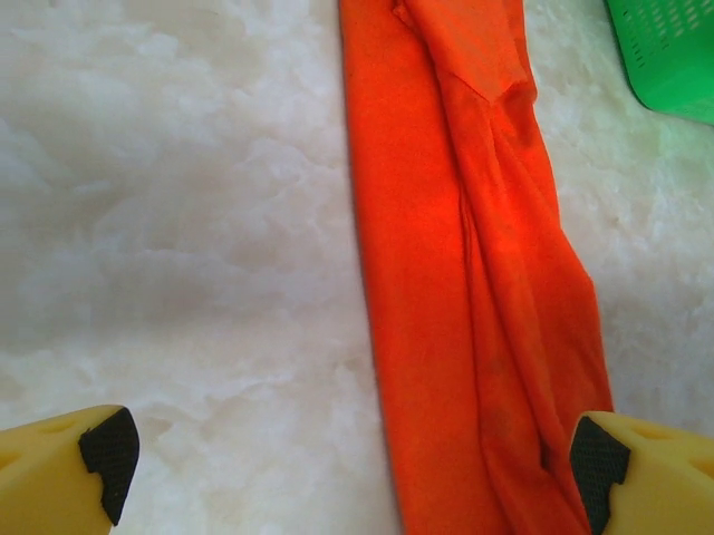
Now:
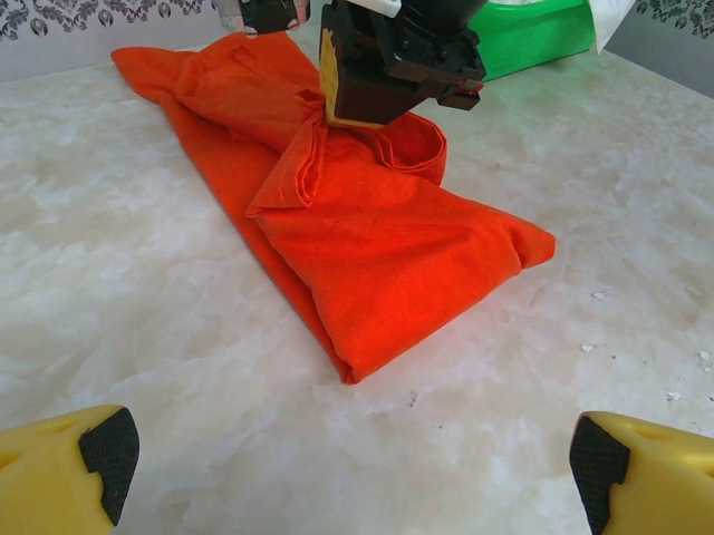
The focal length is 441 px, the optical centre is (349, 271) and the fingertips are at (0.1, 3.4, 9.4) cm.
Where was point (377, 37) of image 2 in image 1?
out of view
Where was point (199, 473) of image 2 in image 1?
[193, 398]
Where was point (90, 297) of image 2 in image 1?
[158, 121]
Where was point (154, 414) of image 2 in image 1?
[174, 309]
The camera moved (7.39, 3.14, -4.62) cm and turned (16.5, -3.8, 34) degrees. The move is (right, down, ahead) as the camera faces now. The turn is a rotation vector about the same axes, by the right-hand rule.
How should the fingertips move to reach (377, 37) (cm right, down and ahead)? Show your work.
Same point in image 1: out of view, so can't triangulate
Depth by eye ≈ 19.7 cm
Right of the camera ≈ 1.3 cm
Down from the camera ≈ -10.6 cm
From the fingertips = (right, down, depth) − fingertips = (1.3, -10.6, 19.7) − (0.1, 3.4, 9.4) = (1.2, -14.0, 10.3) cm
Between the fingers? no
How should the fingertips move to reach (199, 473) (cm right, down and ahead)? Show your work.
Same point in image 1: (193, 398)
Lens distortion: small
With the camera's turn undone = (193, 398) rotated by (-16.5, 3.8, -34) degrees = (353, 613)
Parallax in x = 353 − 199 = 154 px
Pixels from centre = 353 − 349 = 4 px
Depth = (focal length × move right − pixels from centre × move ahead) / parallax = (441 × 7.39 − 4 × (-4.62)) / 154 = (3258.99 − (-18.48)) / 154 = 3277.47 / 154 = 21.3 cm
Right of the camera ≈ -7.4 cm
Down from the camera ≈ 9.9 cm
From the fingertips = (right, down, depth) − fingertips = (-7.4, 9.9, 21.3) − (0.1, 3.4, 9.4) = (-7.5, 6.5, 11.9) cm
Between the fingers? no
